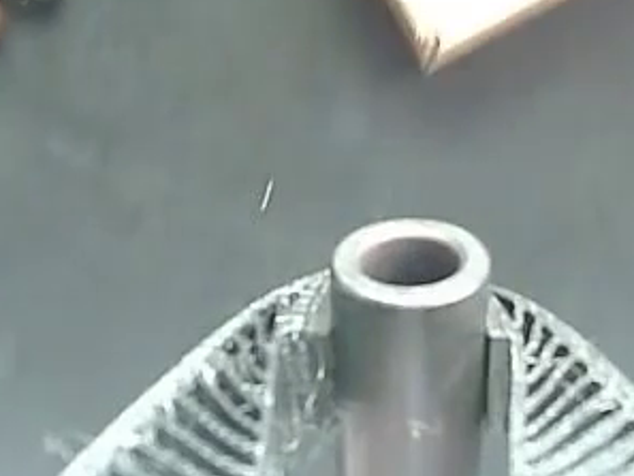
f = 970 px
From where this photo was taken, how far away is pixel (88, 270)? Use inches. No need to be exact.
13 in
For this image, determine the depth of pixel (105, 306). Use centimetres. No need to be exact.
33 cm
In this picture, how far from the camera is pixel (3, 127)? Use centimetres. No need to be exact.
32 cm
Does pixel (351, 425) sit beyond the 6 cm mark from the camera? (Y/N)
Y
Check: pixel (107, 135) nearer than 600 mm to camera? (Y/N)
Y
